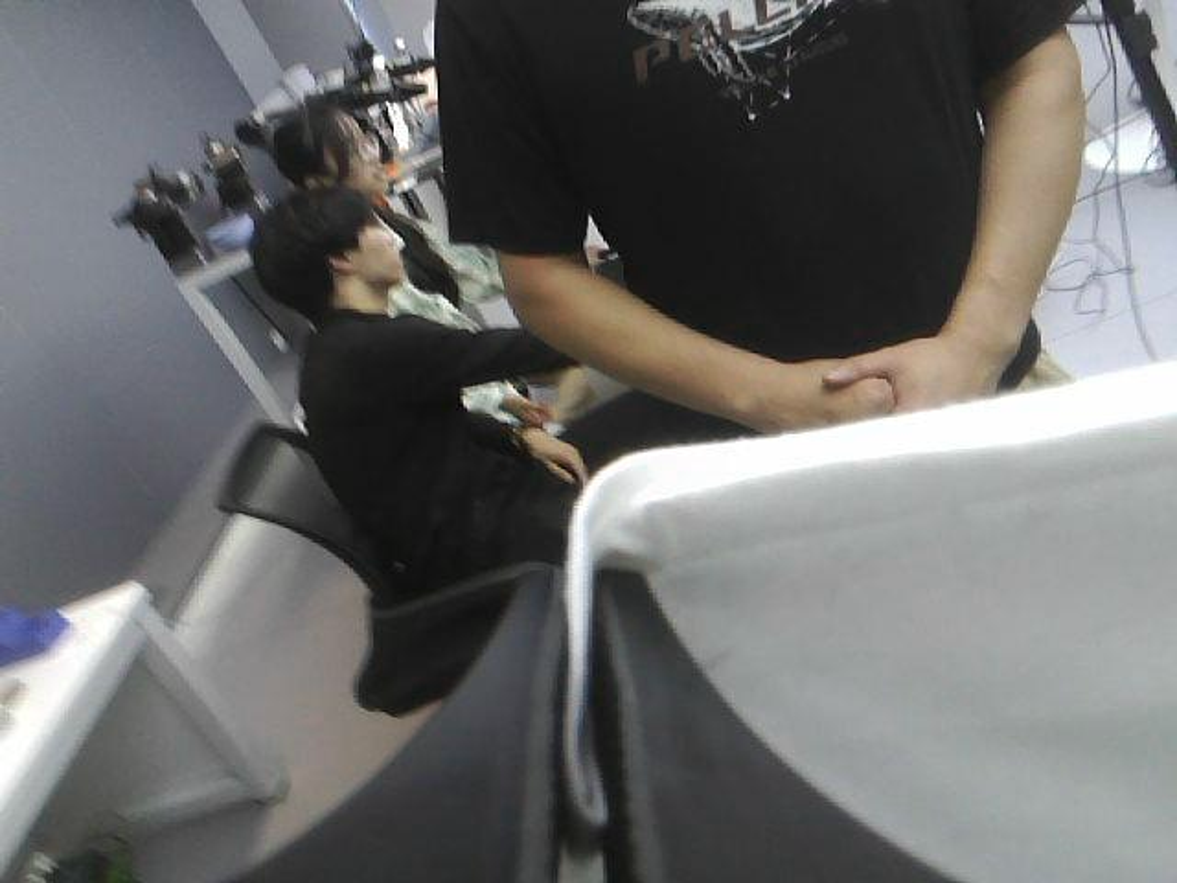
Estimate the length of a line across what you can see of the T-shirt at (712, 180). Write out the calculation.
Actual size ≈ 46.2 cm
Edge pixels: (447, 180), (977, 180)
Size in pixels = 977 − 447 = 530 px
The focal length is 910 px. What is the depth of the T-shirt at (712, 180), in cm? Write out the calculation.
Distance = focal length × actual size ÷ size in pixels = 910 × 46.2 ÷ 530 = 79.3 cm
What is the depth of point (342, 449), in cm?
142.4
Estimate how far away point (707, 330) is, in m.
0.85
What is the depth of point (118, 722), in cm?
200.1
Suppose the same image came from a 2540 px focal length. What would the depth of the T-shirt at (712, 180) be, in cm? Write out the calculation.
Distance = focal length × actual size ÷ size in pixels = 2540 × 46.2 ÷ 530 = 221.4 cm
